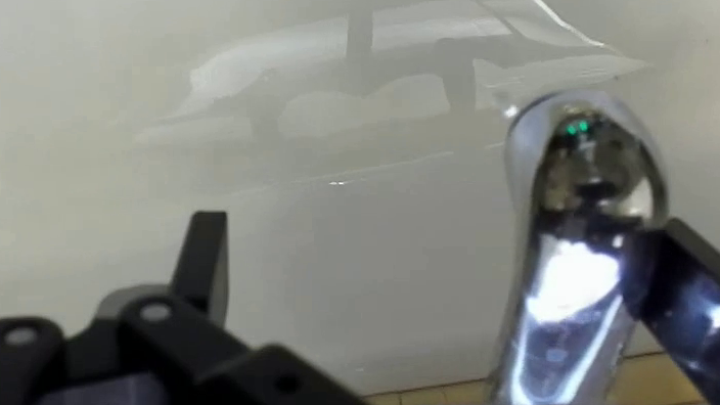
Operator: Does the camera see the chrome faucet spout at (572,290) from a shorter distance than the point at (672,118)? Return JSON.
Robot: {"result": true}
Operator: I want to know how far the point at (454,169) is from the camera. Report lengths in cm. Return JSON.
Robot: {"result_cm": 55.0}
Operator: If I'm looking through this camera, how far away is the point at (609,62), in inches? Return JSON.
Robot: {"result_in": 21.0}
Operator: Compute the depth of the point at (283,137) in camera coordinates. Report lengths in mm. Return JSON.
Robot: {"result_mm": 538}
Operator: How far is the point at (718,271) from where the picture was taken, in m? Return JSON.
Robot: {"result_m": 0.137}
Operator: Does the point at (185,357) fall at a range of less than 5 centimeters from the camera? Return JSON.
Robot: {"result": false}
